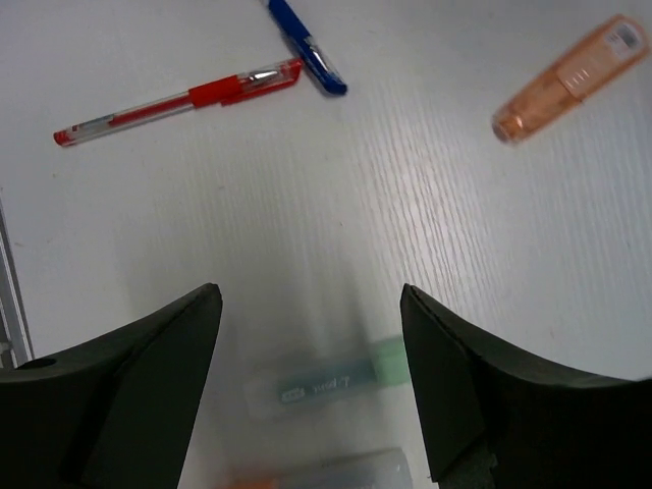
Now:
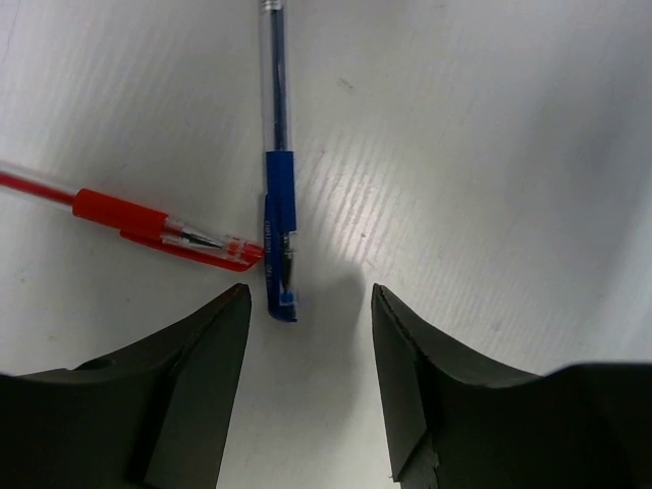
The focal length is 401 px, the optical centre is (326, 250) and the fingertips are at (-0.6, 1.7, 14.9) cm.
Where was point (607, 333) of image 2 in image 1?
out of view
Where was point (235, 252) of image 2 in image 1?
[285, 69]
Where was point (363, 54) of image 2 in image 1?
out of view
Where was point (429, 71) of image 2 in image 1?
out of view
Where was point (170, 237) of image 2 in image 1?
[247, 86]
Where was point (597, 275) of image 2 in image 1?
out of view
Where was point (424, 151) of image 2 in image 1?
out of view
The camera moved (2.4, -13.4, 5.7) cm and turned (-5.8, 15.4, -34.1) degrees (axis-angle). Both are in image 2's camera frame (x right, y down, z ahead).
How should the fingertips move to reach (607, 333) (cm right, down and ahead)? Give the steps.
Same point in image 1: out of view, so can't triangulate
Depth: about 18.8 cm
Right of the camera: about 13.4 cm
Down from the camera: about 4.0 cm
Offset = (right, down, depth) - fingertips = (13.4, 4.0, 18.8) - (-0.6, 1.7, 14.9) = (14.0, 2.3, 3.9) cm
Between the fingers? no
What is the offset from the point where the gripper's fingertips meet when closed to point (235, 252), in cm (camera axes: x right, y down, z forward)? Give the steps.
Same point in image 1: (285, 69)
Lens distortion: small
With the camera's turn undone = (285, 69) rotated by (5.8, -15.4, 34.1) degrees = (306, -10)
Disparity in y = -10 - 252 = -262 px
Pixels from centre = -10 - 250 = -260 px
Depth = (focal length * move down - pixels from centre * move ahead) / disparity = (401 * (-13.4) - (-260) * 5.7) / (-262) = (-5373.4 - (-1482)) / (-262) = -3891.4 / (-262) = 14.9 cm
Right of the camera = (x - centre x) * depth / focal length = (235 - 326) * 14.9 / 401 = -3.4 cm
Down from the camera = (y - centre y) * depth / focal length = (252 - 250) * 14.9 / 401 = 0.1 cm
Offset = (right, down, depth) - fingertips = (-3.4, 0.1, 14.9) - (-0.6, 1.7, 14.9) = (-2.8, -1.6, 0.0) cm
Between the fingers? maybe
